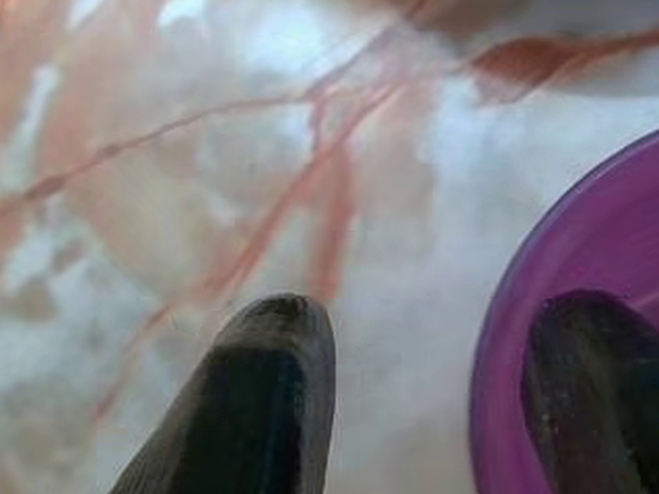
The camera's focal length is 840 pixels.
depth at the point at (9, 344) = 9 inches
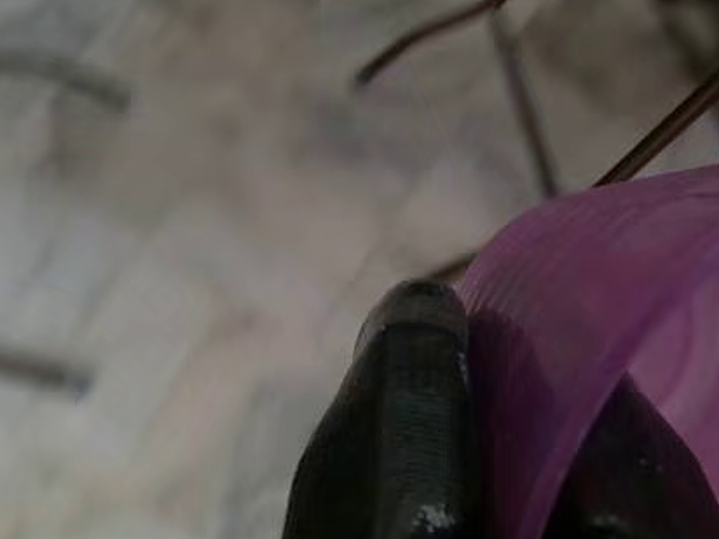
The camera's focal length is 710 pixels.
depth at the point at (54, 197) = 39 inches
